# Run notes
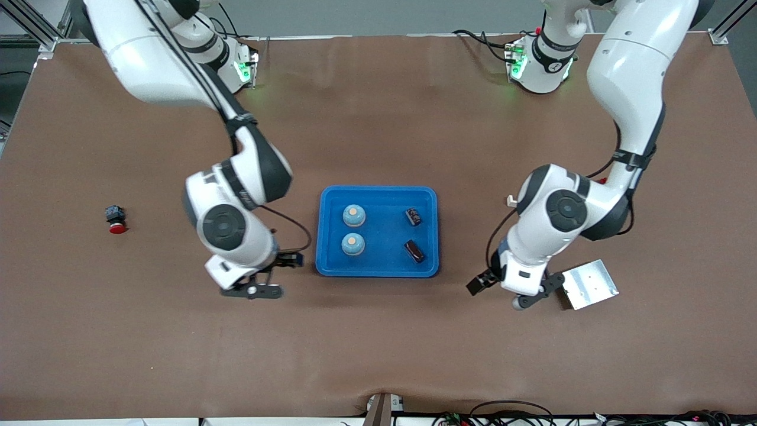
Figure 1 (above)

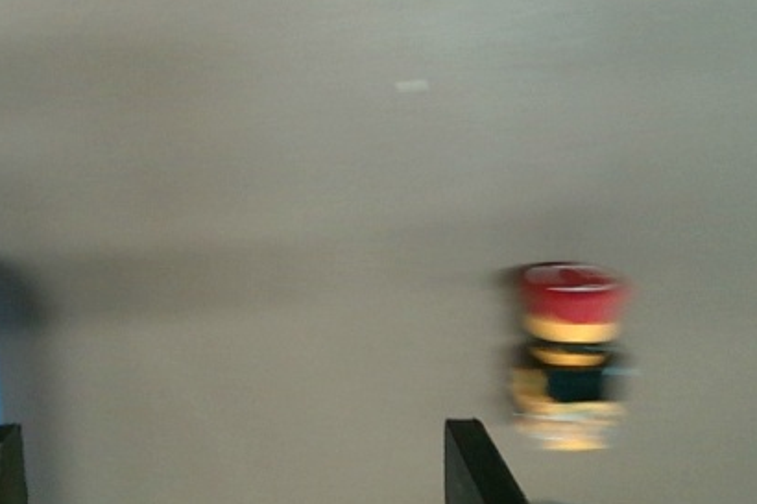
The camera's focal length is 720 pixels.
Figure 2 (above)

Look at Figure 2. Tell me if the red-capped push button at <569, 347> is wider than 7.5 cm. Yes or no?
no
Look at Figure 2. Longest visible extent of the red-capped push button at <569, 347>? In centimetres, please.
about 8.2 cm
